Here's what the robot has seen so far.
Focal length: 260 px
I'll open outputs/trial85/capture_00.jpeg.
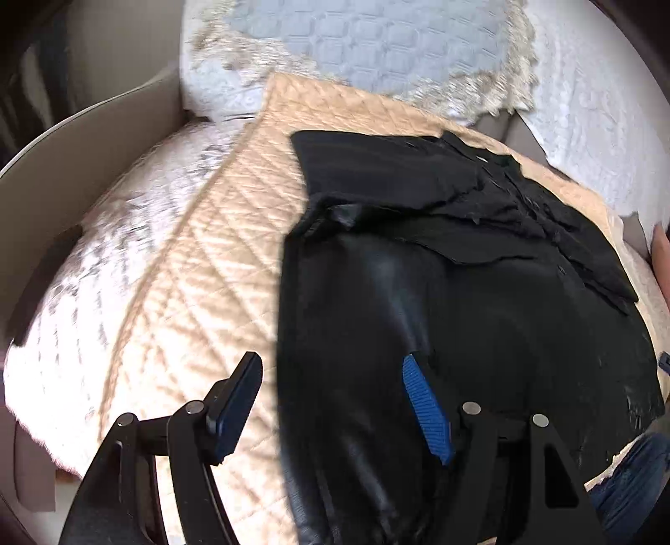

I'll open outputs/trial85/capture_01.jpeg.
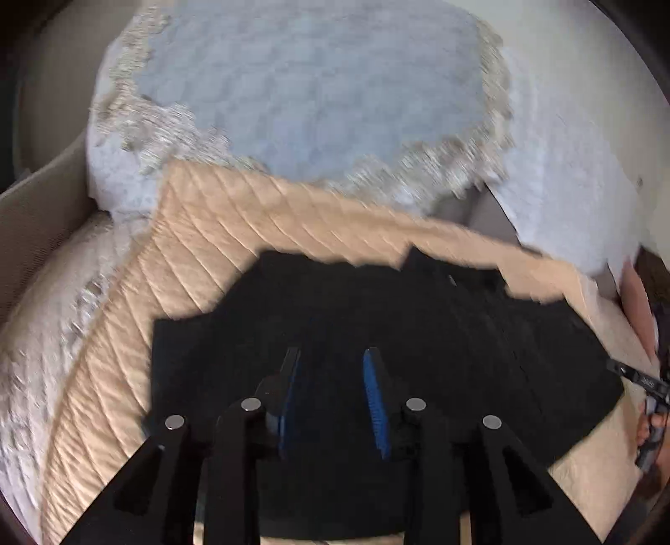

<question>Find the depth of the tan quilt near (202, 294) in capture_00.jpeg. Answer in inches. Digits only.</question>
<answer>6.1</answer>
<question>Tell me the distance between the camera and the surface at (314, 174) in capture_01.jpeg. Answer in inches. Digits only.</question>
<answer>13.0</answer>
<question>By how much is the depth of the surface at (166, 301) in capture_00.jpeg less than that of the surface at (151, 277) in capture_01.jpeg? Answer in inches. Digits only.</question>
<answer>2.0</answer>
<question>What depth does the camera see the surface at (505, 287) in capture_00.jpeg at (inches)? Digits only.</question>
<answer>6.8</answer>
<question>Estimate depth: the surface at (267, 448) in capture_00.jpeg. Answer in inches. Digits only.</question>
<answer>4.4</answer>
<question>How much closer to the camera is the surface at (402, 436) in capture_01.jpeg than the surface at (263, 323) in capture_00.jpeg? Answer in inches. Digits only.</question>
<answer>3.2</answer>
